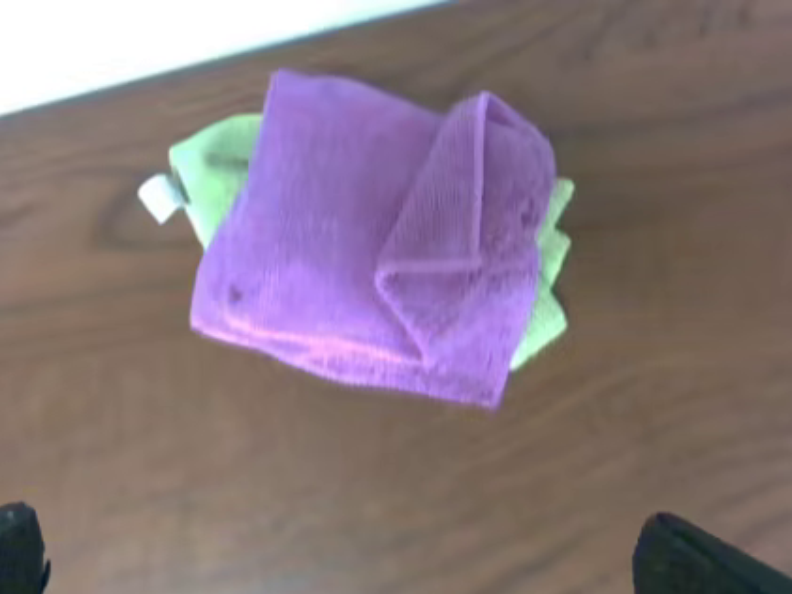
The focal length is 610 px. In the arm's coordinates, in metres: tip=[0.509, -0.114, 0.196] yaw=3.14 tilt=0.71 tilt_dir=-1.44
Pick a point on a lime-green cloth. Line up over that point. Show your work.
Lime-green cloth: pixel (211, 156)
Spot straight below the gripper: (382, 524)
Offset right in the picture ≈ -0.085 m
Offset up in the picture ≈ 0.184 m
Picture right, in the arm's axes = (cos(yaw), sin(yaw)) = (cos(3.14), sin(3.14)) = (-1.000, 0.002)
Picture up, in the arm's axes = (-sin(yaw), cos(yaw)) = (-0.002, -1.000)
Move = offset right × picture right + offset up × picture up = -0.085 × (-1.000, 0.002) + 0.184 × (-0.002, -1.000) = (0.085, -0.184) m
Target = tip + move = (0.509, -0.114) + (0.085, -0.184) = (0.594, -0.298) m
Distance to move = √(0.085² + (-0.184)²) = 0.203 m
Lined up before the move (within 0.02 m)? 0.203 ≥ 0.02, so no
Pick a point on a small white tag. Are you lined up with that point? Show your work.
Small white tag: pixel (160, 196)
Spot straight below the gripper: (382, 524)
Offset right in the picture ≈ -0.110 m
Offset up in the picture ≈ 0.163 m
Picture right, in the arm's axes = (cos(yaw), sin(yaw)) = (cos(3.14), sin(3.14)) = (-1.000, 0.002)
Picture up, in the arm's axes = (-sin(yaw), cos(yaw)) = (-0.002, -1.000)
Move = offset right × picture right + offset up × picture up = -0.110 × (-1.000, 0.002) + 0.163 × (-0.002, -1.000) = (0.110, -0.163) m
Target = tip + move = (0.509, -0.114) + (0.110, -0.163) = (0.619, -0.277) m
Distance to move = √(0.110² + (-0.163)²) = 0.197 m
Lined up (within 0.02 m)? 0.197 ≥ 0.02, so no
